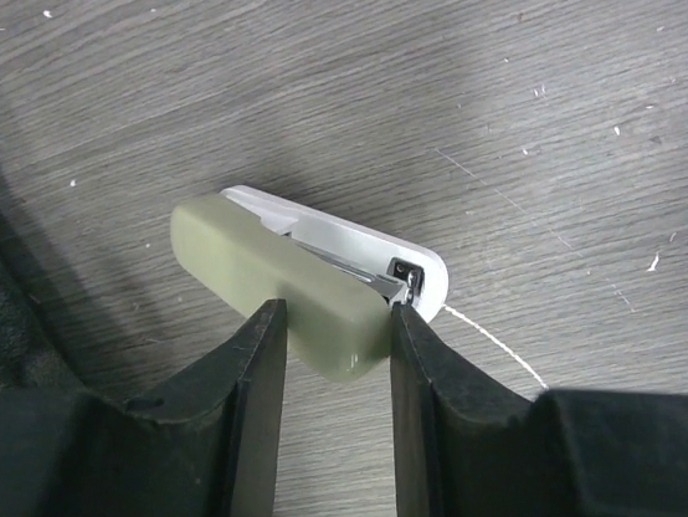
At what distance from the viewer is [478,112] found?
0.193 m

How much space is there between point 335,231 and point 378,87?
6.3 centimetres

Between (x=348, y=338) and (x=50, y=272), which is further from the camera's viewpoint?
(x=50, y=272)

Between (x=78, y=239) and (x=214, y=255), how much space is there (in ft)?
0.368

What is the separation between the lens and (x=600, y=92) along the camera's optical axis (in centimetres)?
18.4

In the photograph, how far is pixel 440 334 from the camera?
0.736 ft

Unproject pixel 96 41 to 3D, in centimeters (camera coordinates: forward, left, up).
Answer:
(20.8, 10.7, 9.4)

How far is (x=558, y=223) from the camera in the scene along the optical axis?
0.201 meters

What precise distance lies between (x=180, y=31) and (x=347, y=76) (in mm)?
72

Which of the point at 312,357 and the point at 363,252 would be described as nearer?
the point at 312,357

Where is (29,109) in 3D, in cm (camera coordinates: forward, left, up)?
(22.1, 14.5, 6.8)

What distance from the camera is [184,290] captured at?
238mm

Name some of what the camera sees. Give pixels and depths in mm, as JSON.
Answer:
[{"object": "smooth cream-green oblong stapler", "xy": [286, 285], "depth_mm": 143}]

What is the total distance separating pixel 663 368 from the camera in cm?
21.3

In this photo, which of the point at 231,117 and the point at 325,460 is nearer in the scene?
the point at 231,117

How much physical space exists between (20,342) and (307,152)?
0.141m

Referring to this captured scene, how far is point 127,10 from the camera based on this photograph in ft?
0.662

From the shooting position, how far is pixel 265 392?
0.291ft
